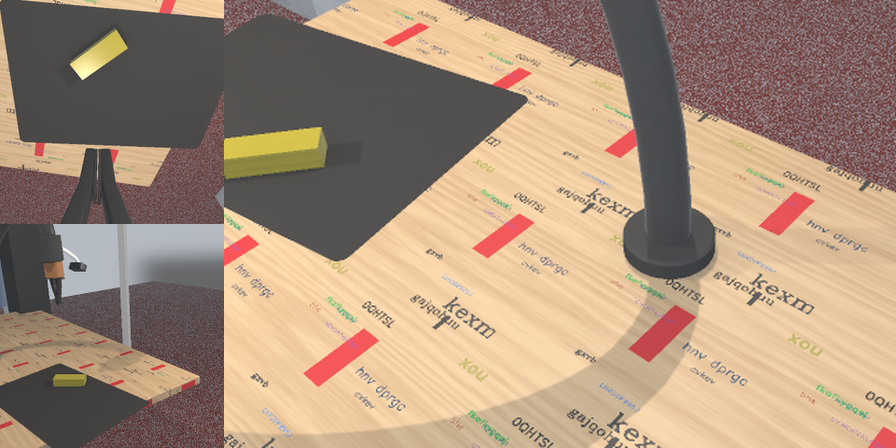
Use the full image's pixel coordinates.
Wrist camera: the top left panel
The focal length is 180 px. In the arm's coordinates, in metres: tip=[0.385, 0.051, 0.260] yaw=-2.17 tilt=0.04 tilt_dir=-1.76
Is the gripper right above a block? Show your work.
Block: at (99, 54)
Spot straight below the gripper: (94, 58)
Gap right in the picture ~ 0.009 m
Gap up in the picture ~ 0.008 m
Picture right, in the arm's axes = (cos(yaw), sin(yaw)) = (cos(-2.17), sin(-2.17)) = (-0.564, -0.826)
Picture up, in the arm's axes = (-sin(yaw), cos(yaw)) = (0.826, -0.564)
Move = gap right * picture right + gap up * picture up = 0.009 * (-0.564, -0.826) + 0.008 * (0.826, -0.564) = (0.002, -0.012) m
Goal = tip + move = (0.385, 0.051) + (0.002, -0.012) = (0.387, 0.039) m
Distance to move = sqrt(0.002**2 + (-0.012)**2) = 0.012 m
Lined up (within 0.02 m)? 0.012 < 0.02, so yes
